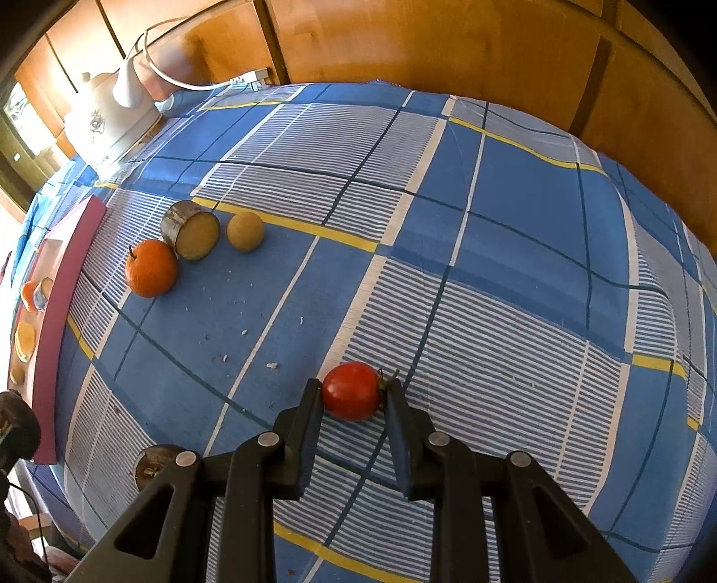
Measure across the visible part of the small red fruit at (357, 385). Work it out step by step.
Real span ~ 2.6 cm
Opposite edges: (345, 420), (365, 363)
Apparent span = sqrt((365 - 345)**2 + (420 - 363)**2) = 60 px
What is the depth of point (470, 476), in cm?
6.1
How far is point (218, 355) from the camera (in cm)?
13.8
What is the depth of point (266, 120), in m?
0.222
